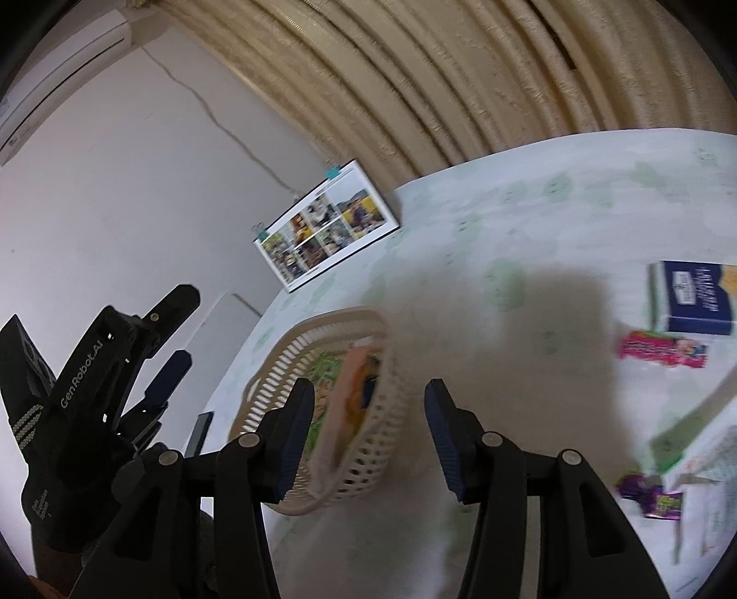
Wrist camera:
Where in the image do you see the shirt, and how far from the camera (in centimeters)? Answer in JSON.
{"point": null, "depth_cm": null}
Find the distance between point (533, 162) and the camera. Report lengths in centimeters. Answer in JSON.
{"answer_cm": 30.2}
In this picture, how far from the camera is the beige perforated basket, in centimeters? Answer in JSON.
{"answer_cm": 15.2}
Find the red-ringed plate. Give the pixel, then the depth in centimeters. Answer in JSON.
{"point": null, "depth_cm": null}
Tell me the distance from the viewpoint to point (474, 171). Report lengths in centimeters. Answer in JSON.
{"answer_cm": 37.9}
